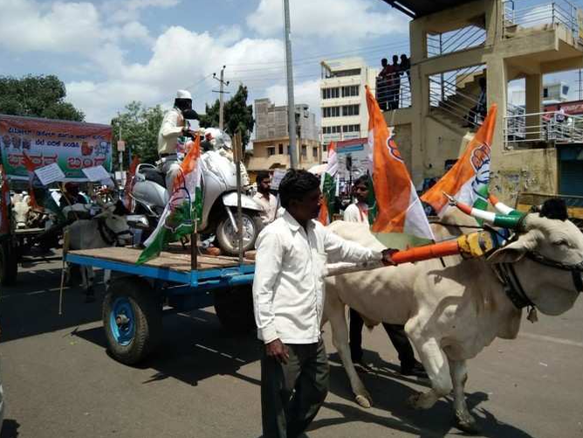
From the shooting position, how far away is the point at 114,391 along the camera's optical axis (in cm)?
441

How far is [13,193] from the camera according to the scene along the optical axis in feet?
43.4

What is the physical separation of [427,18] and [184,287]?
1661 centimetres

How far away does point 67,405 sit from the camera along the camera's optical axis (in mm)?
4130

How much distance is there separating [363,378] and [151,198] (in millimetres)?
3543

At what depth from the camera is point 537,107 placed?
18.5 meters

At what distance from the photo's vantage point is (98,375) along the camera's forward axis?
4794 millimetres

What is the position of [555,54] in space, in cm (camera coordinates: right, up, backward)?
(883, 549, -1618)

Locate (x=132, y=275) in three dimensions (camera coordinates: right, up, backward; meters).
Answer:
(-1.70, -0.60, -5.16)

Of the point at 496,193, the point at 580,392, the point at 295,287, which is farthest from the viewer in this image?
the point at 496,193

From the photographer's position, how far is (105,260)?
525cm

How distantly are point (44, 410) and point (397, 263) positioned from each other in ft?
10.4

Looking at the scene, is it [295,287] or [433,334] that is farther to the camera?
[433,334]

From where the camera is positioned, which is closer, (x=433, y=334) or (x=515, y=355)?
(x=433, y=334)

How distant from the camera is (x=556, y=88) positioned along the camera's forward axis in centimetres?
3179

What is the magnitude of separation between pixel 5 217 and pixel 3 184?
2.49 feet

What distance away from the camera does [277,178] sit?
8312 millimetres

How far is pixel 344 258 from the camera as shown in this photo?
3.31m

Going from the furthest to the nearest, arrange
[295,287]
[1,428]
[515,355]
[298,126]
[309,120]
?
[309,120]
[298,126]
[515,355]
[1,428]
[295,287]

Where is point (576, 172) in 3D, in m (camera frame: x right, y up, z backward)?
(9.00, 1.46, -15.28)

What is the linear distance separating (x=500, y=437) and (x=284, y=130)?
47961 mm

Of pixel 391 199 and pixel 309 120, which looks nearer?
pixel 391 199

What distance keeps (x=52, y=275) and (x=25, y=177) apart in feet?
7.85
